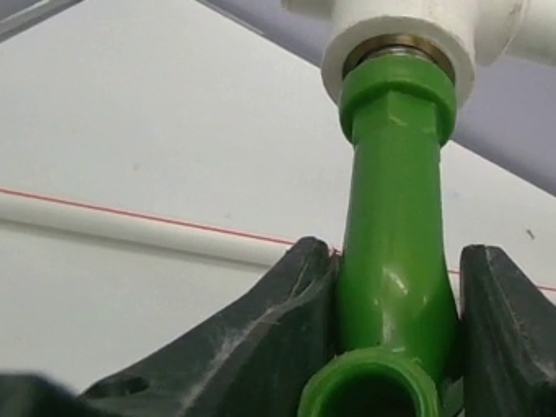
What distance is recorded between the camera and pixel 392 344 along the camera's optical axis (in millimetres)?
116

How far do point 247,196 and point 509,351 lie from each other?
560mm

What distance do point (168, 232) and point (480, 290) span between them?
19.42 inches

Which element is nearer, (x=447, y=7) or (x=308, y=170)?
(x=447, y=7)

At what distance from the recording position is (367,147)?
145 mm

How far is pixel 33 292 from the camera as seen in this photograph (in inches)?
21.58

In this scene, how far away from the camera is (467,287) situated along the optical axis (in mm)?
111

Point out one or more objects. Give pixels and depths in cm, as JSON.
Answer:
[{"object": "bright green faucet", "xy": [393, 217], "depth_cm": 13.1}]

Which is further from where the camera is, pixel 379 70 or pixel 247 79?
pixel 247 79

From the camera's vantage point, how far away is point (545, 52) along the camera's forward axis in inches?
7.42

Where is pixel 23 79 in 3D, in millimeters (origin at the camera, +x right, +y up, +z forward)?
(-227, 120, 688)

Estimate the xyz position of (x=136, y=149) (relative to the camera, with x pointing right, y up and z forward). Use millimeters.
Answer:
(-121, 54, 654)

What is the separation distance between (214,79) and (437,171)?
0.612 meters

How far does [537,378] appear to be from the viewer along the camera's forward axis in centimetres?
7.0

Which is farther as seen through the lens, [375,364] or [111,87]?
[111,87]

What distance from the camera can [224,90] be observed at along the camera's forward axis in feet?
2.375

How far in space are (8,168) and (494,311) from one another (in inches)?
22.73

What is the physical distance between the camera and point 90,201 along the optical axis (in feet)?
1.990
